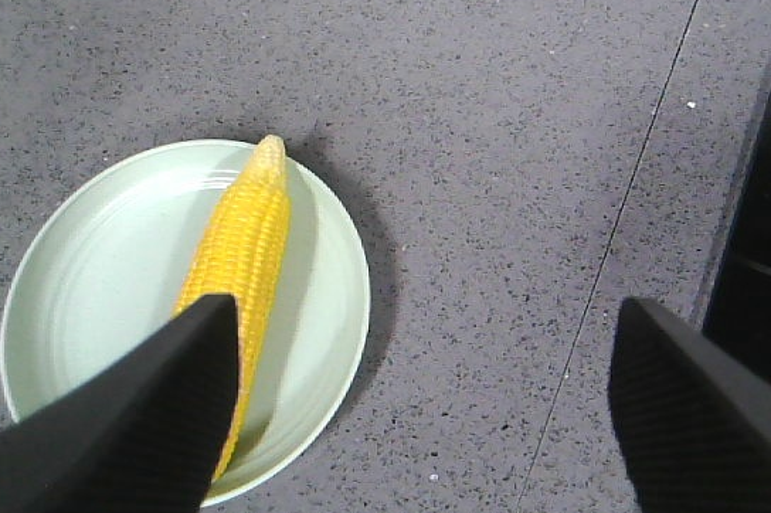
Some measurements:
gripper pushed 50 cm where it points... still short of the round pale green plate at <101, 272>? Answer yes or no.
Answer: No
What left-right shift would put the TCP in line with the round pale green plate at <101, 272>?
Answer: 185 mm left
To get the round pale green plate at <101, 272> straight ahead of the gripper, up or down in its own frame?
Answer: Down
